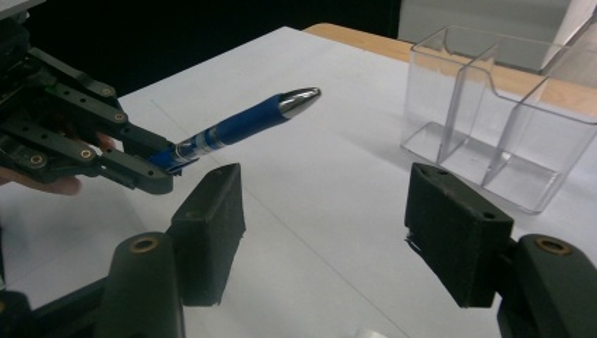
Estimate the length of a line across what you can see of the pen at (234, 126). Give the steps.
Real size ≈ 1.0 cm
Opposite edges: (230, 118), (241, 139)
Size in pixels = √((241 - 230)² + (139 - 118)²) = 24 px
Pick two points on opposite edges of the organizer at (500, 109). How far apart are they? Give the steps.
Real size ≈ 11.9 cm
Opposite edges: (487, 189), (512, 37)
Size in pixels = √((512 - 487)² + (189 - 37)²) = 154 px
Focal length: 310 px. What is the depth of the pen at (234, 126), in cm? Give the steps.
Depth = focal length × real size / size in pixels = 310 × 1.0 / 24 = 12.9 cm
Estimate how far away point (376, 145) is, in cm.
31.3
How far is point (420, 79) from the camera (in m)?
0.245
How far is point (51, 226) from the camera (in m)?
0.288
